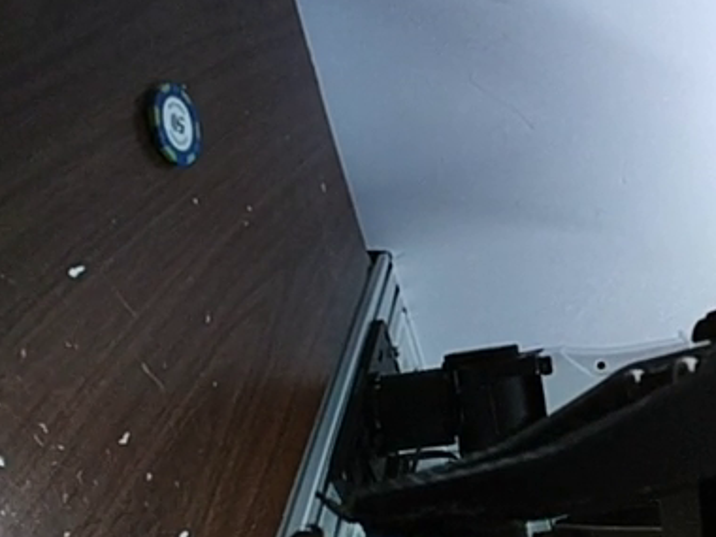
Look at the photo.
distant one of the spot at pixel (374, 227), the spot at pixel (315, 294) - the spot at pixel (374, 227)
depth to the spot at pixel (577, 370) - 0.423m
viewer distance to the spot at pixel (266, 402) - 0.346m
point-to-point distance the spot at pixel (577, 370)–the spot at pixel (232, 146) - 0.275m
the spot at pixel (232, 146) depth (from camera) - 0.361m
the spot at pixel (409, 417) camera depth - 0.472m
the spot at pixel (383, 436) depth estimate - 0.478m
